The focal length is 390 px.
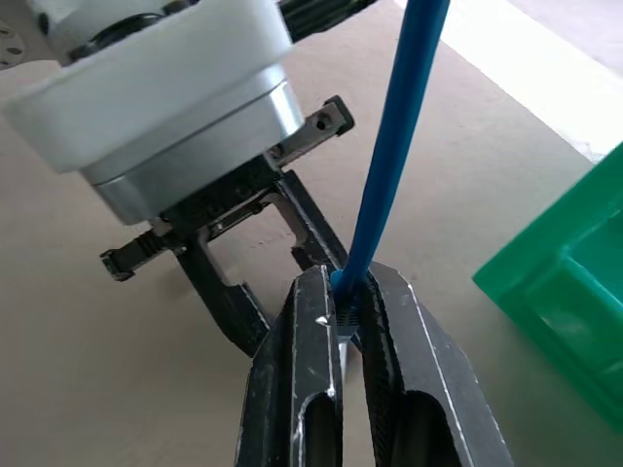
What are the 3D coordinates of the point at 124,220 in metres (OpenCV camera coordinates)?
(-0.040, -0.003, 0.084)

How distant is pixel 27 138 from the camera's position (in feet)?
0.210

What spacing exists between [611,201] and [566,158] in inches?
3.60

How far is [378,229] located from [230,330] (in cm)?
7.8

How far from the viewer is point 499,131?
7.82 inches

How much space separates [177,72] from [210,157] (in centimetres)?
2.0

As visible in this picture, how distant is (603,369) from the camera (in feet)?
0.404

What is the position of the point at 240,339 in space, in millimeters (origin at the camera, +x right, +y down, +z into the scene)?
(-23, 36, 131)

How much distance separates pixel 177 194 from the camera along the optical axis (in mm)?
84

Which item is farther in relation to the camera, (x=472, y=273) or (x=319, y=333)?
(x=472, y=273)

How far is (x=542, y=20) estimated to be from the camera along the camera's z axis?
235 mm

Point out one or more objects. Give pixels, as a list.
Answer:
- blue cable (394, 155)

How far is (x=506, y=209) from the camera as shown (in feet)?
0.584

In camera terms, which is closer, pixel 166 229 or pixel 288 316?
pixel 288 316

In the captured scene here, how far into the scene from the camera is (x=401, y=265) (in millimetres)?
168

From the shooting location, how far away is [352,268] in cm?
8.1

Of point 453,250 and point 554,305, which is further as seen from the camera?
point 453,250

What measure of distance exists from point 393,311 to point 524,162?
0.157 metres
